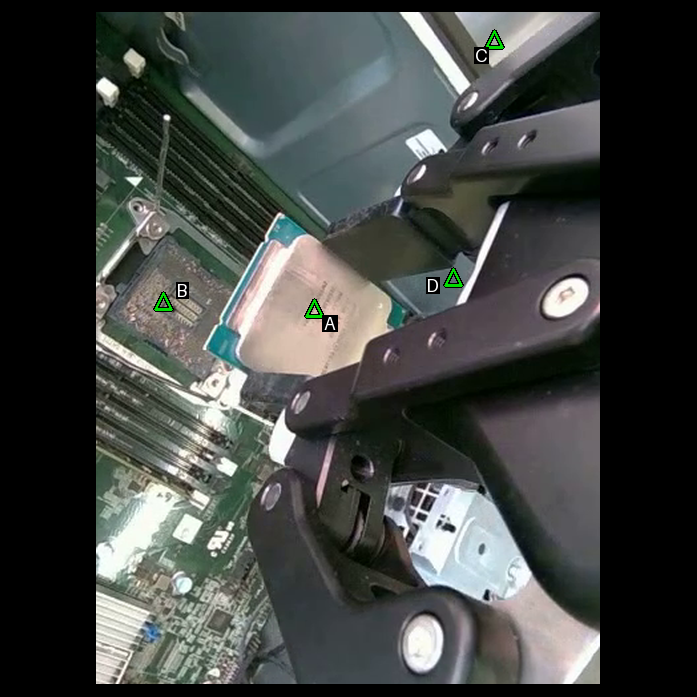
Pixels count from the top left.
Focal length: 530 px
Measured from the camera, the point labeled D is 30 cm away.
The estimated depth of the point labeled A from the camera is 15 cm.
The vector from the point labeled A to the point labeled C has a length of 31 cm.
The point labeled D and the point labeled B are 16 cm apart.
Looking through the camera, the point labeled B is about 27 cm away.
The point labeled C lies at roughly 36 cm from the camera.
